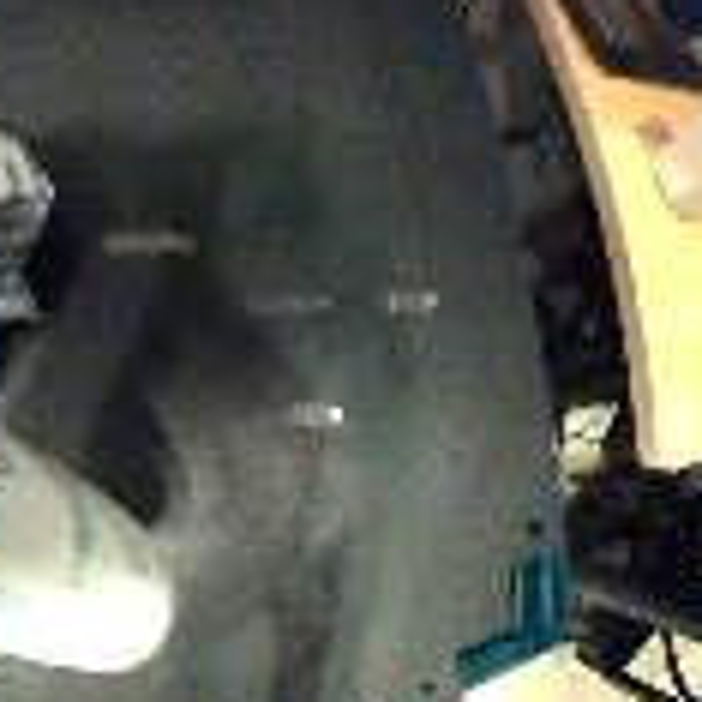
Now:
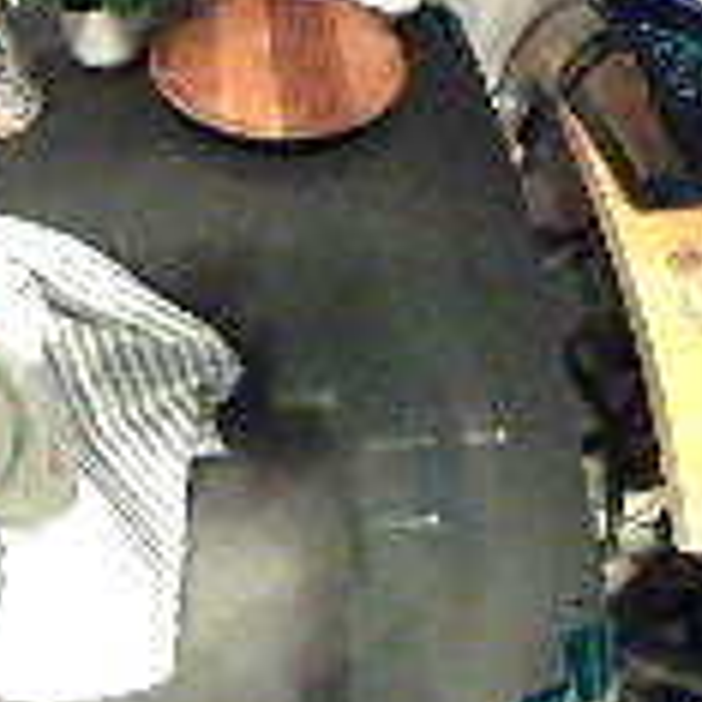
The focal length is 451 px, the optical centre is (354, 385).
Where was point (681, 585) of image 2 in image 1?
[623, 506]
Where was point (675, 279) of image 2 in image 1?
[644, 153]
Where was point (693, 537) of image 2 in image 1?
[660, 445]
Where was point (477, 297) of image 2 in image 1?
[404, 125]
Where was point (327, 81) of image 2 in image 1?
out of view
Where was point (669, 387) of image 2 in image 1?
[638, 271]
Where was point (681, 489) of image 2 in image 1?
[650, 387]
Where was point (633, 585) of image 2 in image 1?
[572, 506]
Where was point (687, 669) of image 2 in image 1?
[631, 595]
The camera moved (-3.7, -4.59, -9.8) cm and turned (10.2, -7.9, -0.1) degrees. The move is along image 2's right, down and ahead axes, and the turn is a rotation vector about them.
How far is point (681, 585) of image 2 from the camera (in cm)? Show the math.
In image 1: (623, 506)
Lens distortion: too large to triangulate
Depth ≈ 101.2 cm
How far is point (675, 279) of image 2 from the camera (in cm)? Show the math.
In image 1: (644, 153)
Lens distortion: too large to triangulate
Depth ≈ 48.6 cm
